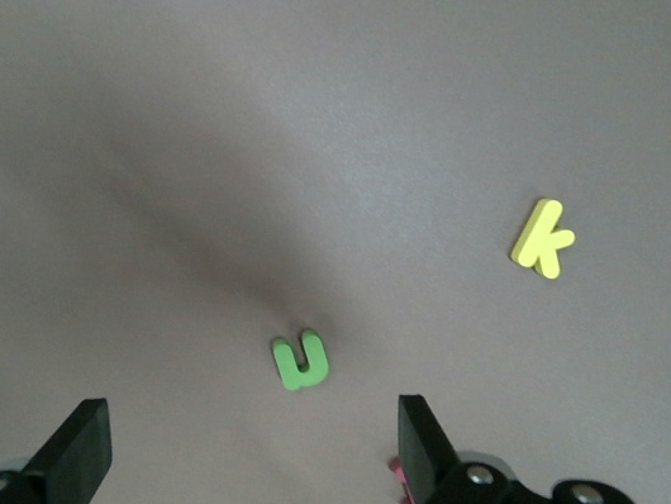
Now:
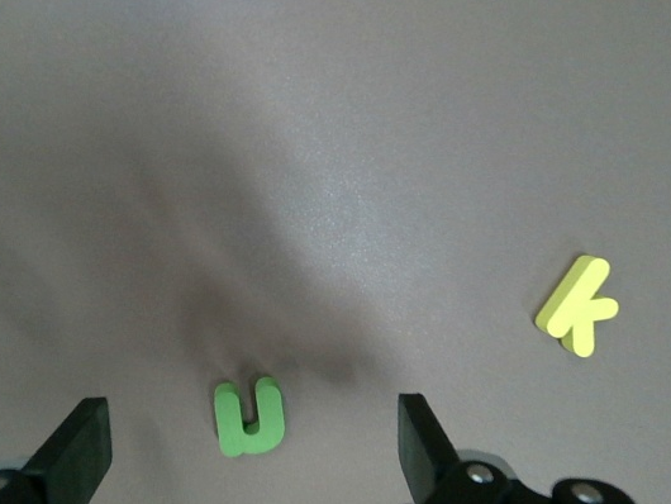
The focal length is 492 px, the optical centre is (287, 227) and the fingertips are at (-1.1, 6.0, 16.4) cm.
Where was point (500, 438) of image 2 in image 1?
[499, 350]
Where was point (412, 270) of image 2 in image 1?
[406, 232]
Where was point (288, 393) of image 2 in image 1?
[327, 339]
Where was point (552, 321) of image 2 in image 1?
[522, 254]
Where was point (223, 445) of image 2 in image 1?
[285, 382]
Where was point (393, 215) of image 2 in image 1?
[384, 193]
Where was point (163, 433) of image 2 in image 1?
[241, 380]
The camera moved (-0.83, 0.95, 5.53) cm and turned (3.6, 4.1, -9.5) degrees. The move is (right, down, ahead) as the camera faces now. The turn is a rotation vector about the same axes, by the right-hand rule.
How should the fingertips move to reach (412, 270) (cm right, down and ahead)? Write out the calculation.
Same point in image 1: (406, 232)
Lens distortion: small
With the camera's turn undone = (406, 232) rotated by (-3.6, -4.1, 9.5) degrees = (365, 279)
Shift in x = 365 − 412 = -47 px
Pixels from centre = 365 − 287 = 78 px
Depth = (focal length × move right − pixels from centre × move ahead) ÷ shift = (492 × (-0.83) − 78 × 5.53) ÷ (-47) = (-408.36 − 431.34) ÷ (-47) = -839.7 ÷ (-47) = 17.9 cm
Right of the camera = (x − centre x) × depth ÷ focal length = (412 − 287) × 17.9 ÷ 492 = 4.5 cm
Down from the camera = (y − centre y) × depth ÷ focal length = (270 − 227) × 17.9 ÷ 492 = 1.6 cm
From the fingertips = (right, down, depth) − fingertips = (4.5, 1.6, 17.9) − (-1.1, 6.0, 16.4) = (5.6, -4.4, 1.5) cm
If I closed now, would that point be between the fingertips? no
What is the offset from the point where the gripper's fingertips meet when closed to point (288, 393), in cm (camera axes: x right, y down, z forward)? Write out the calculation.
Same point in image 1: (327, 339)
Lens distortion: small
With the camera's turn undone = (327, 339) rotated by (-3.6, -4.1, 9.5) degrees = (270, 374)
Shift in y = 374 − 393 = -19 px
Pixels from centre = 374 − 227 = 147 px
Depth = (focal length × move down − pixels from centre × move ahead) ÷ shift = (492 × 0.95 − 147 × 5.53) ÷ (-19) = (467.4 − 812.91) ÷ (-19) = -345.51 ÷ (-19) = 18.2 cm
Right of the camera = (x − centre x) × depth ÷ focal length = (288 − 287) × 18.2 ÷ 492 = 0.0 cm
Down from the camera = (y − centre y) × depth ÷ focal length = (393 − 227) × 18.2 ÷ 492 = 6.1 cm
From the fingertips = (right, down, depth) − fingertips = (0.0, 6.1, 18.2) − (-1.1, 6.0, 16.4) = (1.1, 0.1, 1.8) cm
If I closed now, would that point be between the fingertips? no
